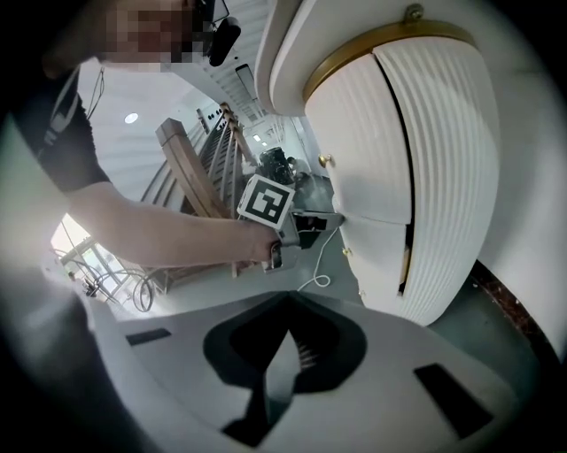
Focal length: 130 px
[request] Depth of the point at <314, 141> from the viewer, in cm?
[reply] around 211.9 centimeters
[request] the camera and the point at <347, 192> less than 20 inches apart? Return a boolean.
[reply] true
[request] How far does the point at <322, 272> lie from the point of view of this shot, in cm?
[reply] around 75.6 centimeters
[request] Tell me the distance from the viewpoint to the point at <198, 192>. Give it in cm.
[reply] around 81.4 centimeters
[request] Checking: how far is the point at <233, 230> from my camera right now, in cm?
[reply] around 19.8 centimeters
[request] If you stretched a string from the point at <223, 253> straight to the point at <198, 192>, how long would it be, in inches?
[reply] around 33.4 inches
